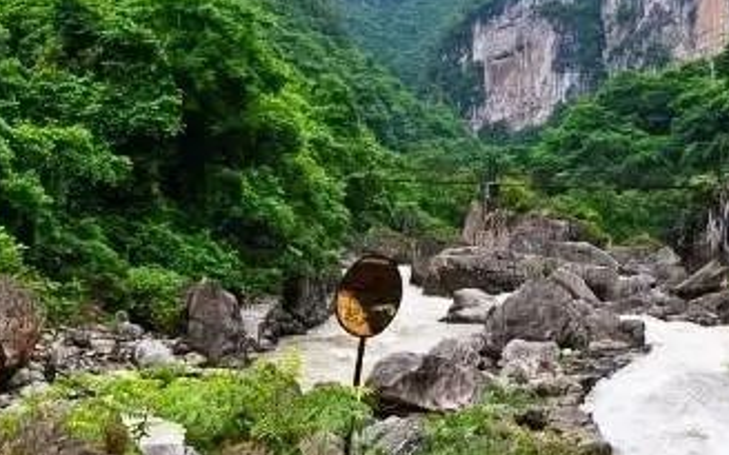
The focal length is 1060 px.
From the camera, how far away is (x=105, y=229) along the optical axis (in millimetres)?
21994

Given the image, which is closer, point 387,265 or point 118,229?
point 387,265

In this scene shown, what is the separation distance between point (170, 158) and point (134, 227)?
2.41 meters

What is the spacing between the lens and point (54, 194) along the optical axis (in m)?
20.6

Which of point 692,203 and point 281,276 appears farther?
point 692,203

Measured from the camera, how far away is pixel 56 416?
22.8ft

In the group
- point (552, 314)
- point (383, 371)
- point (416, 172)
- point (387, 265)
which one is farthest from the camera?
point (416, 172)

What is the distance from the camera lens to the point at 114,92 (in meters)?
23.0

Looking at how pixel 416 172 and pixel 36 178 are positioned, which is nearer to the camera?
pixel 36 178

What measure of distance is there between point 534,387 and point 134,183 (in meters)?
10.5

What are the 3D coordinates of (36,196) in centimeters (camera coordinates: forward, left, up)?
(1897, 589, 54)

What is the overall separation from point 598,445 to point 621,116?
68.7 meters

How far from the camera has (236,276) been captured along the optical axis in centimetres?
2370

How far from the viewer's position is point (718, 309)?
3067 centimetres

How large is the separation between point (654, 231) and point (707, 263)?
44.8 ft

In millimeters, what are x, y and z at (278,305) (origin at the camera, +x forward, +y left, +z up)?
(24571, 2004, -1833)

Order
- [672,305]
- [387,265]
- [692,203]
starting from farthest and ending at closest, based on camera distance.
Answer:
[692,203]
[672,305]
[387,265]

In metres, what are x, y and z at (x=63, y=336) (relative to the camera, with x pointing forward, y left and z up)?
(17.33, 4.98, -1.81)

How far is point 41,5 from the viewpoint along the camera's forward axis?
24.9m

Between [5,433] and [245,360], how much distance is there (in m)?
12.9

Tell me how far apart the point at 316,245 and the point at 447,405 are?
44.6 feet

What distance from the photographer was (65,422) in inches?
271

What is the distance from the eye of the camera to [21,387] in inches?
600
